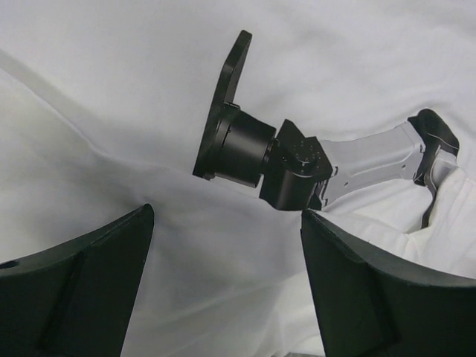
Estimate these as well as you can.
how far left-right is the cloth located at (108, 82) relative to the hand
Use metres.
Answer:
left: 0.055
